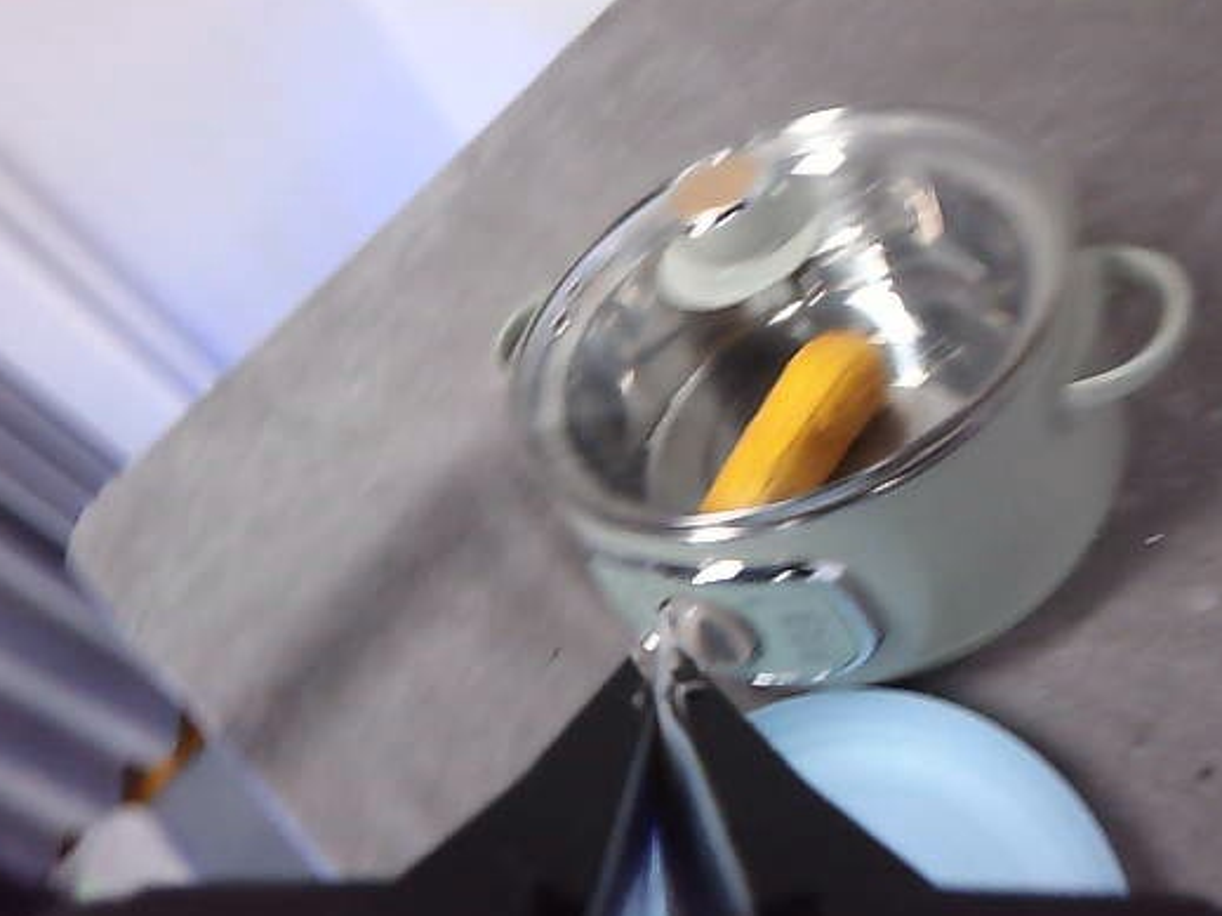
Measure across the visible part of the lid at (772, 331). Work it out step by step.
Real span ≈ 23.1 cm
Edges: (527, 433), (1064, 210)
Span in pixels = sqrt((1064 - 527)^2 + (433 - 210)^2) = 581 px
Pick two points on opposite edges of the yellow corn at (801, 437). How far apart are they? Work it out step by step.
Real span ≈ 4.2 cm
Edges: (760, 407), (836, 463)
Span in pixels = sqrt((836 - 760)^2 + (463 - 407)^2) = 94 px
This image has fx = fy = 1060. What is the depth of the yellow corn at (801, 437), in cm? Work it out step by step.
Depth = focal length * real span / span in pixels = 1060 * 4.2 / 94 = 47.4 cm
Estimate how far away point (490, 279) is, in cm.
80.4
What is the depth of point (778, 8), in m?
0.878
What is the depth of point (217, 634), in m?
0.676
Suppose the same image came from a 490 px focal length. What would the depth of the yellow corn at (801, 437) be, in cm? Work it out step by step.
Depth = focal length * real span / span in pixels = 490 * 4.2 / 94 = 21.9 cm
